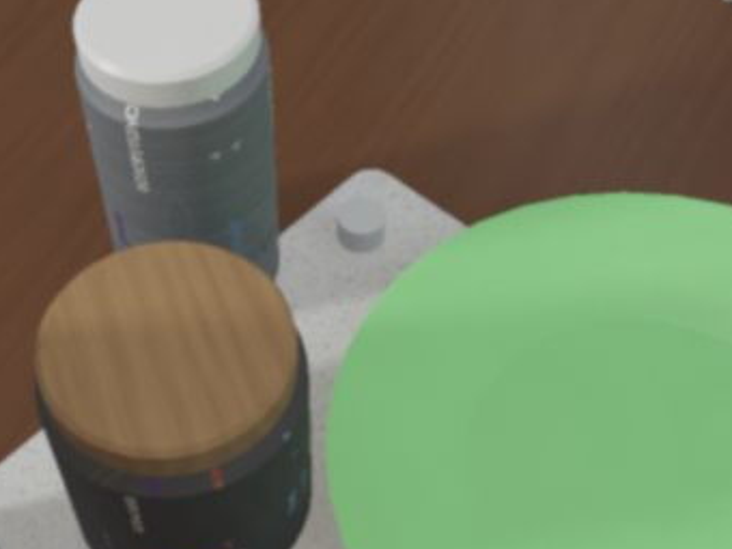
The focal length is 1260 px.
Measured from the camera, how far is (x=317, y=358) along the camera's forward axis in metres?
0.511

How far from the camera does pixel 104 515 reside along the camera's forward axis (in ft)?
1.306

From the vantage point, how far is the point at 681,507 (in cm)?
47.0

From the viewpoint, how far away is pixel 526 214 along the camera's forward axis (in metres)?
0.531

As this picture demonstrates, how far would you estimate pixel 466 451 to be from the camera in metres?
0.482

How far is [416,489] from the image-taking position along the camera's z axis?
464mm

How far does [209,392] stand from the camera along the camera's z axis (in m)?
0.377

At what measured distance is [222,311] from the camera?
39.5 cm

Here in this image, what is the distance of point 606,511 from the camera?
46.8cm
